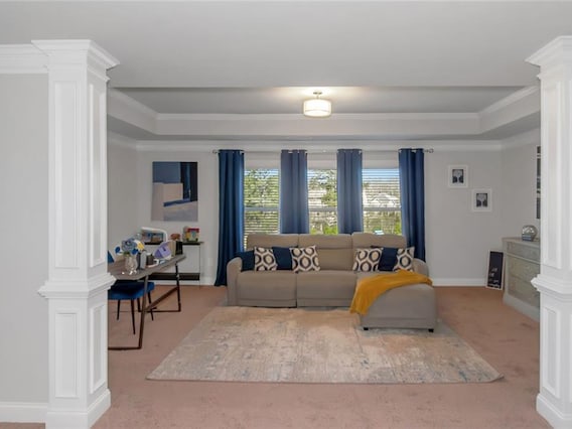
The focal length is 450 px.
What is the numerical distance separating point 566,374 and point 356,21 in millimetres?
2549

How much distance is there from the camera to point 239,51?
2959 millimetres

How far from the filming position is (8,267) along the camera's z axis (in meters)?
3.03

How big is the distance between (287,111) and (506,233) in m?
4.12

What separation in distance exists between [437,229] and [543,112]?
4638 mm

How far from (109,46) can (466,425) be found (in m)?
3.40

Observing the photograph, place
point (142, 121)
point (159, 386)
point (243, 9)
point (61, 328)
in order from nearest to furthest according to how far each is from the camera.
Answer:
point (243, 9) < point (61, 328) < point (159, 386) < point (142, 121)

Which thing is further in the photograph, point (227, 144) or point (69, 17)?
point (227, 144)

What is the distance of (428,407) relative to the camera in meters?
3.20

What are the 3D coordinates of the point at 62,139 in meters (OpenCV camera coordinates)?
(-1.43, -0.48, 2.88)

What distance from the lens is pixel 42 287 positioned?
2868 millimetres

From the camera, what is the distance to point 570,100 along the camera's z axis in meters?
2.82

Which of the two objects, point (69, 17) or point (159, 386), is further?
point (159, 386)

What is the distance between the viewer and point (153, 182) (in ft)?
25.2

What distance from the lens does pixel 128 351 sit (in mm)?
4346

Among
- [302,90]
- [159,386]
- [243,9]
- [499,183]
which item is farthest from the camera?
[499,183]

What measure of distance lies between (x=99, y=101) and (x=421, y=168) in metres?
5.57

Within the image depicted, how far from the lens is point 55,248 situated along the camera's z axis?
9.41ft

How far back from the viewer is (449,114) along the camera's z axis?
6.58m

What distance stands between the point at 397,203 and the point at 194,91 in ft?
13.0

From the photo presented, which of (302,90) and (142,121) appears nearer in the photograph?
(302,90)

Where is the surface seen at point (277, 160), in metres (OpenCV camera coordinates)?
(-0.14, -0.91, 7.61)

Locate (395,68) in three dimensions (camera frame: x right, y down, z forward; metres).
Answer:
(0.80, -1.07, 3.29)
